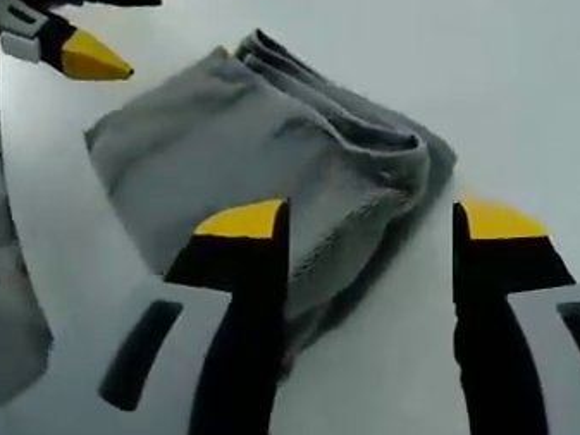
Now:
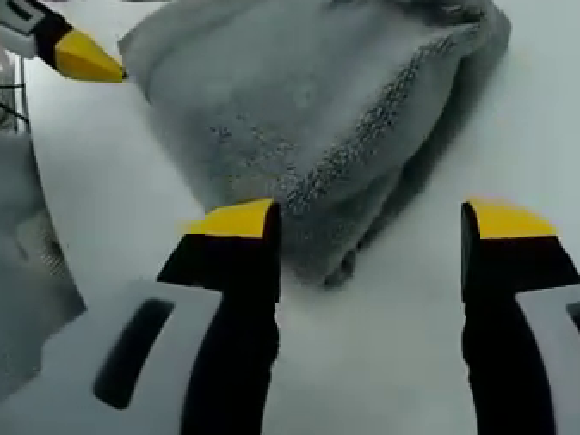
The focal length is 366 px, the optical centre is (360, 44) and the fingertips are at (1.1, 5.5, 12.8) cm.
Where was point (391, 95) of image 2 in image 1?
[321, 251]
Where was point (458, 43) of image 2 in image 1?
[387, 207]
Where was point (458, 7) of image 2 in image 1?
[392, 168]
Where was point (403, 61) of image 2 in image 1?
[334, 219]
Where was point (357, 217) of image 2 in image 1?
[293, 338]
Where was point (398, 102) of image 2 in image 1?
[327, 256]
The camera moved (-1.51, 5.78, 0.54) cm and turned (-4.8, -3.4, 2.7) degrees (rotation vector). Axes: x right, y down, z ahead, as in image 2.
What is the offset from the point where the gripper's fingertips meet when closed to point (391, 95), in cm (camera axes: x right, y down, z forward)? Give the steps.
In image 1: (321, 251)
Lens distortion: too large to triangulate
Depth ≈ 13.9 cm
Right of the camera = (x - centre x) × depth / focal length = (391 - 360) × 13.9 / 366 = 1.2 cm
Down from the camera = (y - centre y) × depth / focal length = (95 - 44) × 13.9 / 366 = 1.9 cm
From the fingertips = (right, down, depth) - fingertips = (1.2, 1.9, 13.9) - (1.1, 5.5, 12.8) = (0.1, -3.6, 1.1) cm
Between the fingers? no
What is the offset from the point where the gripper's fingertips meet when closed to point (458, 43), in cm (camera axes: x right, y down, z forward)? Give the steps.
In image 1: (387, 207)
Lens distortion: too large to triangulate
Depth ≈ 14.8 cm
Right of the camera = (x - centre x) × depth / focal length = (458 - 360) × 14.8 / 366 = 4.0 cm
Down from the camera = (y - centre y) × depth / focal length = (43 - 44) × 14.8 / 366 = 0.0 cm
From the fingertips = (right, down, depth) - fingertips = (4.0, 0.0, 14.8) - (1.1, 5.5, 12.8) = (2.9, -5.5, 2.0) cm
Between the fingers? no
